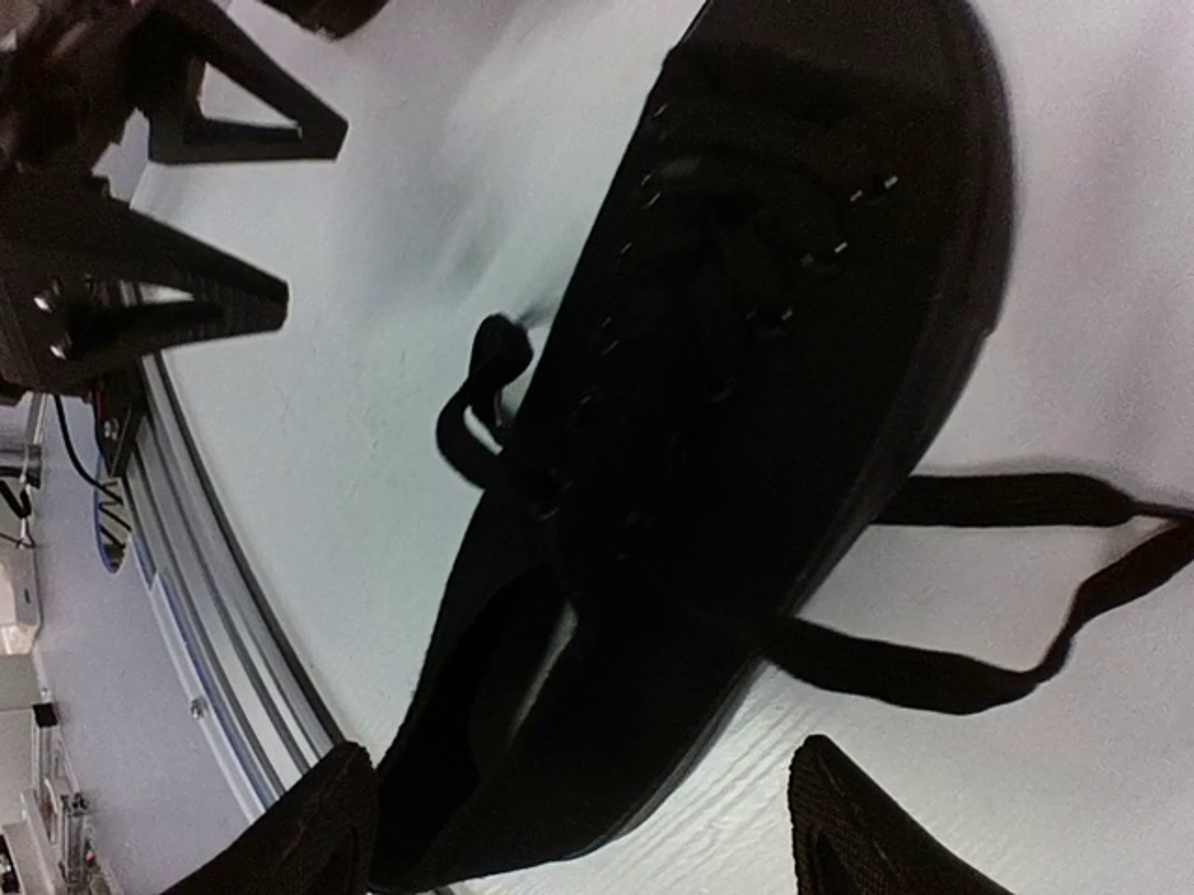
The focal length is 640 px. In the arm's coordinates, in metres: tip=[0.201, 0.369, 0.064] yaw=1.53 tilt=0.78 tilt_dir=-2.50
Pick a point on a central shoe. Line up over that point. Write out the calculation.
Central shoe: at (780, 306)
Spot straight below the gripper: (735, 678)
Offset right in the picture: about 0.026 m
Offset up in the picture: about 0.077 m
Picture right, in the arm's axes = (cos(yaw), sin(yaw)) = (cos(1.53), sin(1.53)) = (0.041, 0.999)
Picture up, in the arm's axes = (-sin(yaw), cos(yaw)) = (-0.999, 0.041)
Move = offset right * picture right + offset up * picture up = 0.026 * (0.041, 0.999) + 0.077 * (-0.999, 0.041) = (-0.076, 0.029) m
New position = tip + move = (0.201, 0.369) + (-0.076, 0.029) = (0.125, 0.398) m
Distance to move = sqrt((-0.076)^2 + 0.029^2) = 0.081 m
Lined up before moving (within 0.02 m)? 0.081 >= 0.02, so no
